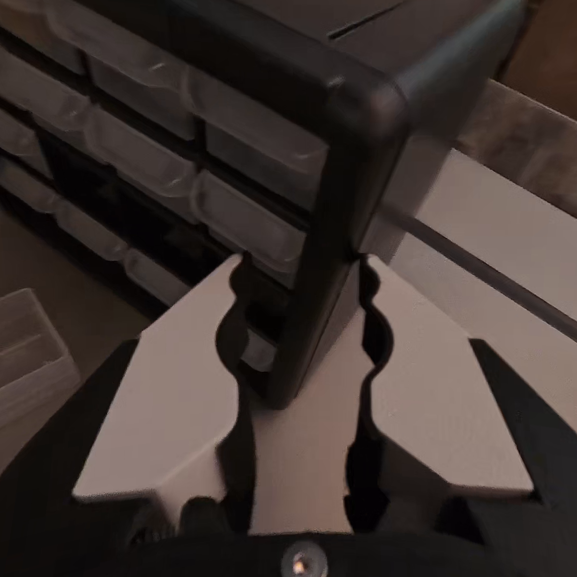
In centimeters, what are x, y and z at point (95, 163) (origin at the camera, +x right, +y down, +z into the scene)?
(-9.5, -6.2, 20.4)

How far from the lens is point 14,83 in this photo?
191 millimetres

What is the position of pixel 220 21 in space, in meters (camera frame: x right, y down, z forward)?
(-0.017, -0.069, 0.105)

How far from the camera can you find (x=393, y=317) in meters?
0.098

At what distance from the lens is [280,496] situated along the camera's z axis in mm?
234

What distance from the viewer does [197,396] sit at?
0.080 metres

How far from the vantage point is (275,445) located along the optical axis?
0.823 feet

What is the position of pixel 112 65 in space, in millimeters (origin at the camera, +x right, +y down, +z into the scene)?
(-60, -76, 141)

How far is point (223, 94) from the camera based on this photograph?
0.123 metres

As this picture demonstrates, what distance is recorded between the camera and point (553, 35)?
2.055m

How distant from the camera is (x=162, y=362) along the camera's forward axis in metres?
0.088

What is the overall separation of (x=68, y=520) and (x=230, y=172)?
0.393 feet

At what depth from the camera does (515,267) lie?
1.249ft

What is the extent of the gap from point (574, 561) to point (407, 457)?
0.025 metres

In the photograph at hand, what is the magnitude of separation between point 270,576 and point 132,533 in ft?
0.073
